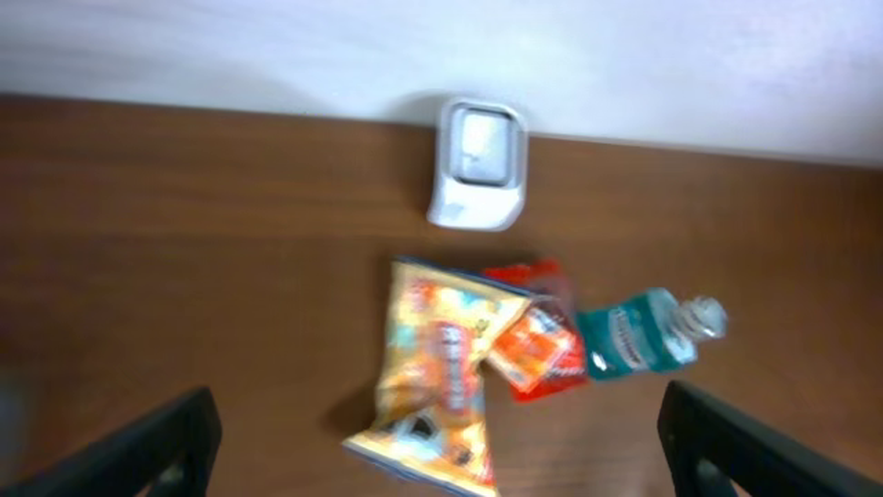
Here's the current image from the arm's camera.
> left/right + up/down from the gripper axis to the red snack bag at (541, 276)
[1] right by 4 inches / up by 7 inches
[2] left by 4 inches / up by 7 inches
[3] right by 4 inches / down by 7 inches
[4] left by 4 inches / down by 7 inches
[3]
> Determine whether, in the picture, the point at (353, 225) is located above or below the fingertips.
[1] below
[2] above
[2]
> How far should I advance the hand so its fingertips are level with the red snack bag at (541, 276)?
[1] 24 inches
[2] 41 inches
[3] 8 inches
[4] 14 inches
[4]
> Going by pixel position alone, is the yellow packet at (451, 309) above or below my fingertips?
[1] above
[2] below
[1]
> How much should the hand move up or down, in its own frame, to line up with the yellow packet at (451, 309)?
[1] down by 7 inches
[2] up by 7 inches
[1]
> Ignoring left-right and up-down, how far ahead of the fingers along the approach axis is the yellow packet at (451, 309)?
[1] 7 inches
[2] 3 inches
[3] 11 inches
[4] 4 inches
[3]
